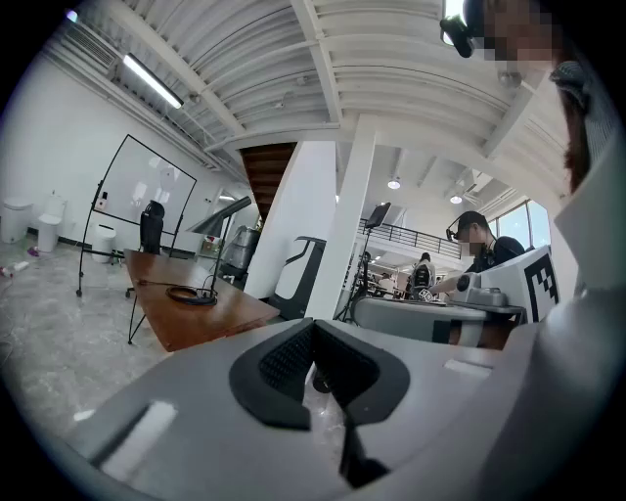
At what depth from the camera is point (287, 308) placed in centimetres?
166.9

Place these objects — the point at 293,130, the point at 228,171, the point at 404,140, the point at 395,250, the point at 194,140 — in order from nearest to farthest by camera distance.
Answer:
the point at 404,140
the point at 293,130
the point at 194,140
the point at 228,171
the point at 395,250

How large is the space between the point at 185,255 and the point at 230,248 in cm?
143.6

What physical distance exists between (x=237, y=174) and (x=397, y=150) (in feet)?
16.231

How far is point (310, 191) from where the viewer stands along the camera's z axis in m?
2.499

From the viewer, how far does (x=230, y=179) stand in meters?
3.854

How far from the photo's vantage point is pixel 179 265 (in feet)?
2.826

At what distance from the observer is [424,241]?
20.113ft

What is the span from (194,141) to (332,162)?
3.306 m

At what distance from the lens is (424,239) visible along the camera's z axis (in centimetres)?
615.2

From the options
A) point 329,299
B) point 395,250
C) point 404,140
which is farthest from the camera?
point 395,250

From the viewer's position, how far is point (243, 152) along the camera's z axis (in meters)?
2.478

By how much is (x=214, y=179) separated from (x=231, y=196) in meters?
0.779

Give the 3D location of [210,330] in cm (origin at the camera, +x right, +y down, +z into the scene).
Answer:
(-34.9, 27.8, 40.4)

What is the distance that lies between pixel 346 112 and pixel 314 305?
235.5cm

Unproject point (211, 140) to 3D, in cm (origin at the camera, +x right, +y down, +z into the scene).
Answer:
(-212.0, -224.8, 230.0)

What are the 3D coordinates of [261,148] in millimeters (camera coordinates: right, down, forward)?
(-982, -1891, 2392)

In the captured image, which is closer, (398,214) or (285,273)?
(285,273)

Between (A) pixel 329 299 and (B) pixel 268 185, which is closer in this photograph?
(A) pixel 329 299

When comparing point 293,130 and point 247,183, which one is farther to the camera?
point 247,183

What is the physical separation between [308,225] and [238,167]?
239.2cm

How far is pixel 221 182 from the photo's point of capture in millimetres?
3618

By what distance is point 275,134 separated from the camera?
1.839 meters
